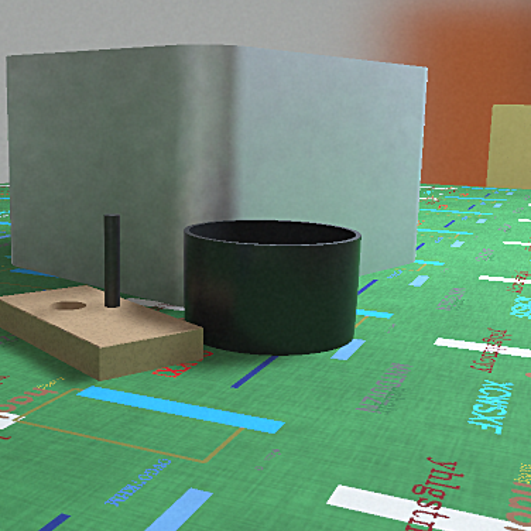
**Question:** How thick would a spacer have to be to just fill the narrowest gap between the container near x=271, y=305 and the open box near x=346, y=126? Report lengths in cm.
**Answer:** 0.6 cm

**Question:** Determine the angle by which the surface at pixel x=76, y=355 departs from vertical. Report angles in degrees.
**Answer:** 0 degrees

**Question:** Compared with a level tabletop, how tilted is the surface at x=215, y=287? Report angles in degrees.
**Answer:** 89 degrees

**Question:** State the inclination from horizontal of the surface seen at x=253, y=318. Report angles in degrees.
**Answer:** 89 degrees

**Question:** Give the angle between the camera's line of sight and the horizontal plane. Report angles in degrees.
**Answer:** 11 degrees

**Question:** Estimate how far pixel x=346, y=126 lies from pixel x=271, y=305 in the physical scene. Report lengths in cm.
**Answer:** 19.7 cm

